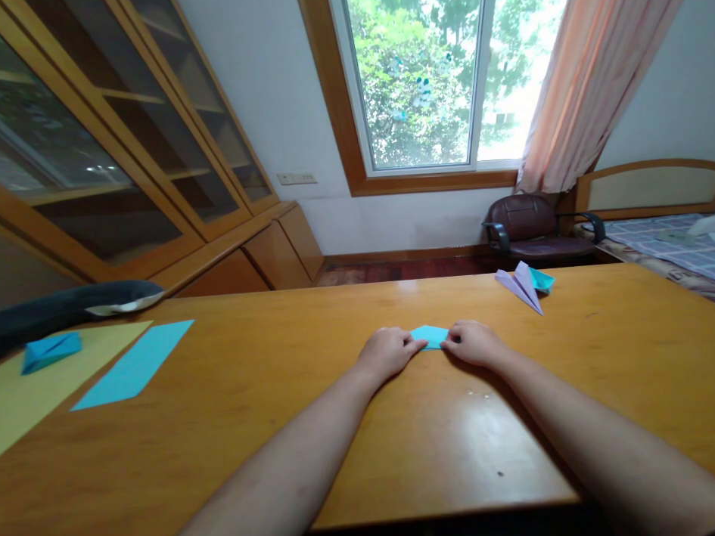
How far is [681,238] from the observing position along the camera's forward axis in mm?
963

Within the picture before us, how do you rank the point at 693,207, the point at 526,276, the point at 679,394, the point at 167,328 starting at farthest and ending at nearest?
the point at 693,207
the point at 167,328
the point at 526,276
the point at 679,394

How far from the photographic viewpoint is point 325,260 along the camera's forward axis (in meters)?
2.136

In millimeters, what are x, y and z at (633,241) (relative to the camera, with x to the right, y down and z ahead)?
(1600, -203, 1059)

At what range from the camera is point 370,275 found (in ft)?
6.461

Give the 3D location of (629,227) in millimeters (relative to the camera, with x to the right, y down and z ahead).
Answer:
(1835, -373, 1233)

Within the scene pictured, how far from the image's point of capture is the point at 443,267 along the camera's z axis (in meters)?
1.881

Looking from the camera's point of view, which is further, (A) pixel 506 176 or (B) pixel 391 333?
(A) pixel 506 176

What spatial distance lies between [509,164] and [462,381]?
175.5 centimetres

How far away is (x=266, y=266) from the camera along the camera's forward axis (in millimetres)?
1314

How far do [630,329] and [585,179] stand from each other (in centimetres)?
166.1

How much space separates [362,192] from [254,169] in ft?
2.148

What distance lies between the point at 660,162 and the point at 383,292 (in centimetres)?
207.9

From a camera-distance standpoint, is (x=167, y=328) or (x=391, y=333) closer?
(x=391, y=333)

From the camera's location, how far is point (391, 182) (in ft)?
5.210

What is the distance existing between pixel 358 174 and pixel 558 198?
1404 mm

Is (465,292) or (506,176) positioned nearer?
(465,292)

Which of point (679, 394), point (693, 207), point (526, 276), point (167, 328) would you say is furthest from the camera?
point (693, 207)

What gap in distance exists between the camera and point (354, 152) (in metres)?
1.497

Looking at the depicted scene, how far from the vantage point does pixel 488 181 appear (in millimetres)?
1479

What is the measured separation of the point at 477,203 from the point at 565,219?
2.058 feet

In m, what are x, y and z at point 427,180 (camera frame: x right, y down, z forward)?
(0.482, -0.797, 1.553)

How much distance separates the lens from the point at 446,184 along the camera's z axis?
1537 millimetres
